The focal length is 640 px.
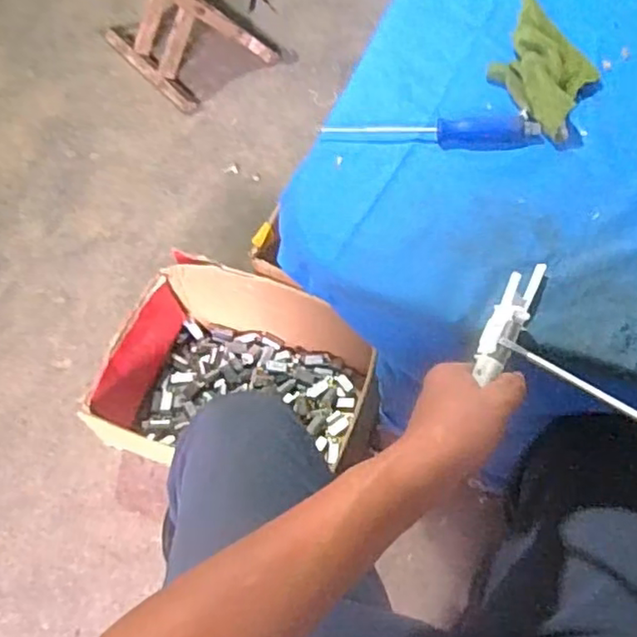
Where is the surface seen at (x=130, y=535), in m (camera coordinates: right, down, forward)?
(-0.290, 0.345, 1.056)

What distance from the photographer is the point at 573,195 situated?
0.507 meters

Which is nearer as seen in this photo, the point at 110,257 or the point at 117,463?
the point at 117,463

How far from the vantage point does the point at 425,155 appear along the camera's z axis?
1.774 feet

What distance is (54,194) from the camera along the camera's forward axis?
4.588 feet

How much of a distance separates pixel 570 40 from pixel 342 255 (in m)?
0.334

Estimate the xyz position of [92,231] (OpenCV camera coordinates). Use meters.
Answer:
(-0.434, -0.170, 1.334)

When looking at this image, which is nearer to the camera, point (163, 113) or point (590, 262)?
point (590, 262)

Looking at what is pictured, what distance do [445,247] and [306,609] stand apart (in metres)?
0.289

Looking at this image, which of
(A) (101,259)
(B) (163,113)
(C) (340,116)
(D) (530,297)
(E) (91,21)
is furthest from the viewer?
(E) (91,21)

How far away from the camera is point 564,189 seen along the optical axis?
0.512 m

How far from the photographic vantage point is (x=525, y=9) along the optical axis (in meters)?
0.604

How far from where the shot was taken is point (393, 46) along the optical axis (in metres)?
0.613

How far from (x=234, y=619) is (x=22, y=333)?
3.490 feet

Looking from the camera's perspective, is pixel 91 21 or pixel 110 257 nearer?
pixel 110 257

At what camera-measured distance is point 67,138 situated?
1.461 meters

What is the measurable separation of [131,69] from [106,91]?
8.2 centimetres

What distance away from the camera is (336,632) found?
0.456 m

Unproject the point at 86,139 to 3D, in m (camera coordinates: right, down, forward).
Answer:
(-0.485, -0.382, 1.454)

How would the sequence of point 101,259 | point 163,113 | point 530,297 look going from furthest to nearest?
point 163,113 > point 101,259 > point 530,297

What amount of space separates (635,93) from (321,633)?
535mm

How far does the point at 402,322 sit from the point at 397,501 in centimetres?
17.4

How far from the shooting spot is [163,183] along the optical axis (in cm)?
137.6
